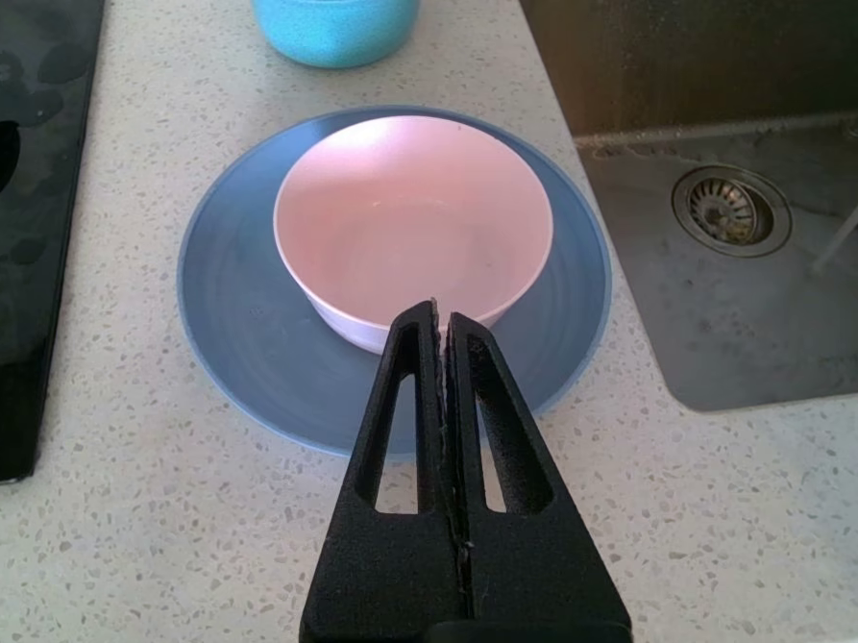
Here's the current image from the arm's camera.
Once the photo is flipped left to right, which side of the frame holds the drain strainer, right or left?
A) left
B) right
A) left
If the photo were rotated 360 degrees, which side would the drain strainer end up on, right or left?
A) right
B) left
A) right
